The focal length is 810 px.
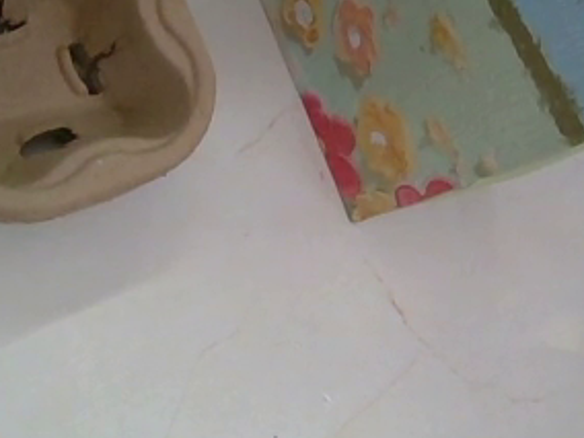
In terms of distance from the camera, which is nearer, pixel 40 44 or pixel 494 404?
pixel 40 44

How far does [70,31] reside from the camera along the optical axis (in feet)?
1.03

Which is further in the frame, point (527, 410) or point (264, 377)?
point (527, 410)

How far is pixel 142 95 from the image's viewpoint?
308 mm

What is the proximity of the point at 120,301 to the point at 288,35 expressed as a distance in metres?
0.14

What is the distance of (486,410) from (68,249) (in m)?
0.22

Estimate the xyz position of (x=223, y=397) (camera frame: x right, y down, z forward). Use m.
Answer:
(-0.027, 0.072, 0.341)

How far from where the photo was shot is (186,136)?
28.7 cm

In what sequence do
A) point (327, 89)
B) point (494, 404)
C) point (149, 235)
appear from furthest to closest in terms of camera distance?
point (494, 404) > point (327, 89) > point (149, 235)

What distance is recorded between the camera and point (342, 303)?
0.38m

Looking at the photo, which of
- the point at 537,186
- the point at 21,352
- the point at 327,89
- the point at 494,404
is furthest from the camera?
the point at 537,186

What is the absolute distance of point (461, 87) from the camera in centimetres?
30.3

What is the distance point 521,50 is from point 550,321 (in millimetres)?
223

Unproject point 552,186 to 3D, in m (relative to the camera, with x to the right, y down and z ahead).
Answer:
(0.158, -0.020, 0.476)

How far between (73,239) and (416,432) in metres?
0.18

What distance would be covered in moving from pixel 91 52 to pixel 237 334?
0.13 m

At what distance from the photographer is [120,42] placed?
0.31 metres

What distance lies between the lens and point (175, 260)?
0.34m

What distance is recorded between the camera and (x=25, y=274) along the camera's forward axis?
1.019ft

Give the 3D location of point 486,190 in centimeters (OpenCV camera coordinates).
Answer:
(10.9, -1.6, 44.6)

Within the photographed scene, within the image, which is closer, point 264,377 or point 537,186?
point 264,377

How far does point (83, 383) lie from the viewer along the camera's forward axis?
0.31 m

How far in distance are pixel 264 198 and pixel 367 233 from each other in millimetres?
58
